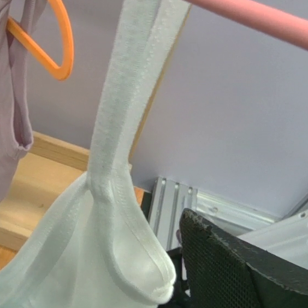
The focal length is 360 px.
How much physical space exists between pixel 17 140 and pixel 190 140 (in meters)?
0.39

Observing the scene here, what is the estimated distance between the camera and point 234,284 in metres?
0.10

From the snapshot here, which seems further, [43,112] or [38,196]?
[43,112]

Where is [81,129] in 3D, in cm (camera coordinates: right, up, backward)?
(-15.2, 5.2, -72.6)

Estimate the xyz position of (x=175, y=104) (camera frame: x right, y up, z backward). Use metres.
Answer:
(0.035, 0.090, -0.671)

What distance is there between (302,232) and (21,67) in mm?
338

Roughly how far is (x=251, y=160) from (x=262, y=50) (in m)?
0.22

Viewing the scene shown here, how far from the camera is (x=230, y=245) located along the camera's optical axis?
0.360 ft

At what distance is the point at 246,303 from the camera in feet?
0.30

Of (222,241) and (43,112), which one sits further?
(43,112)

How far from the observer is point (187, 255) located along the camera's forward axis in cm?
14.4

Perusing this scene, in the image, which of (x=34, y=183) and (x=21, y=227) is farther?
(x=34, y=183)

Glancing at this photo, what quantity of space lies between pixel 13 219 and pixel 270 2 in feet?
1.72

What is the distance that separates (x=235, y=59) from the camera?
608 millimetres

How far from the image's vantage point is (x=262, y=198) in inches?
31.04

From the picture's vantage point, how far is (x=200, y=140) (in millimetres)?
715

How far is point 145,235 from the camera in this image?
166mm
